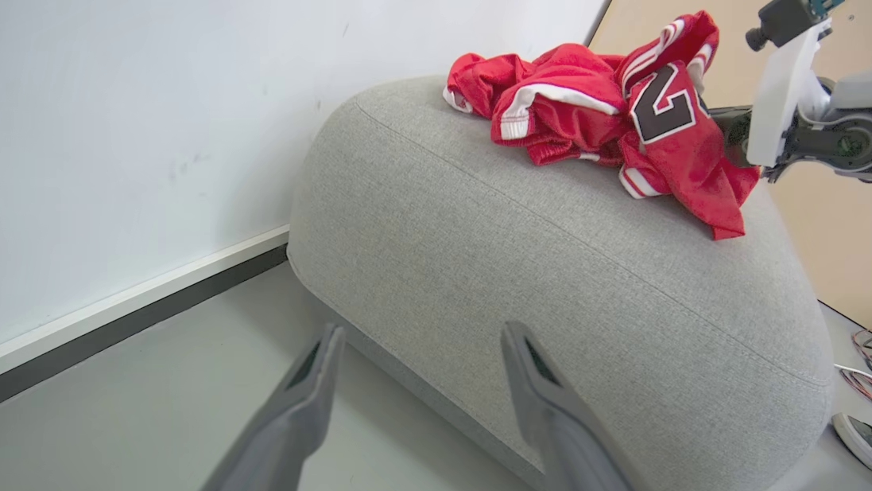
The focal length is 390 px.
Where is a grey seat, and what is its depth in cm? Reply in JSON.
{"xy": [540, 262], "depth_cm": 32.4}
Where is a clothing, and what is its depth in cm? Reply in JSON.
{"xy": [596, 103], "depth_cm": 30.5}
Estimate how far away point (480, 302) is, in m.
0.351
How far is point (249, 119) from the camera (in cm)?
45.1
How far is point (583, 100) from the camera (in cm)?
30.2
